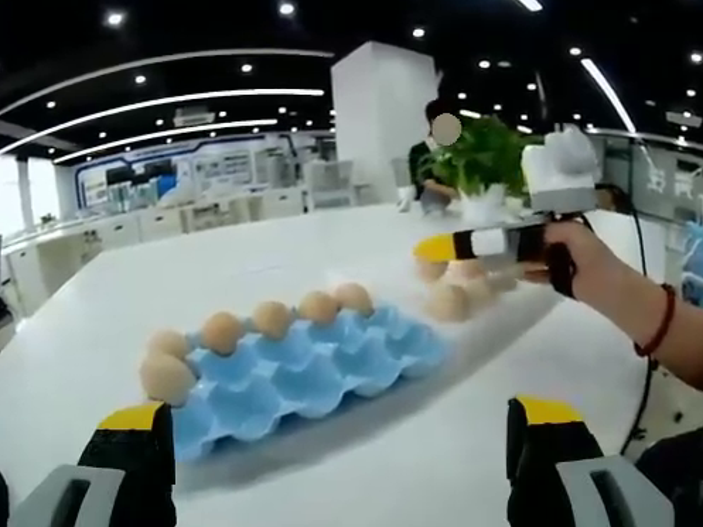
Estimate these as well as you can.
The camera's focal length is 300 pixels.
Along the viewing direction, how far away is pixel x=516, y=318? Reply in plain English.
The depth is 318 mm.

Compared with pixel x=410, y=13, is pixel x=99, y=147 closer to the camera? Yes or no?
no

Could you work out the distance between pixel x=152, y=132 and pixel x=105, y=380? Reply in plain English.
Around 6269 mm.

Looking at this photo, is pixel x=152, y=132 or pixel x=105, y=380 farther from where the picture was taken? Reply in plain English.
The more distant is pixel x=152, y=132.

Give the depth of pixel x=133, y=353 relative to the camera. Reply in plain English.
266 mm from the camera.

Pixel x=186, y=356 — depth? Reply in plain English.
The depth is 212 mm.

